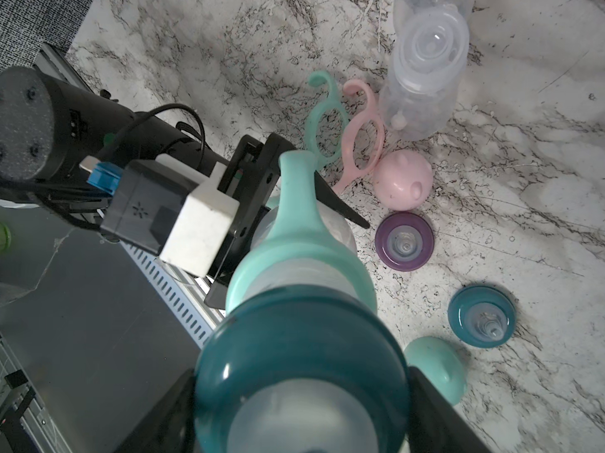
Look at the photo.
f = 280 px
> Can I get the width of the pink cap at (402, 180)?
0.06 meters or so.
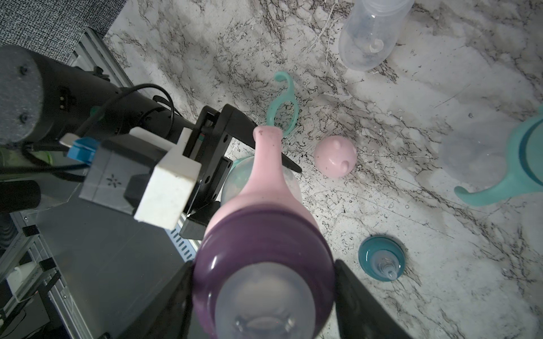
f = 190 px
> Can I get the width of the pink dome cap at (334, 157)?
0.06 meters or so.
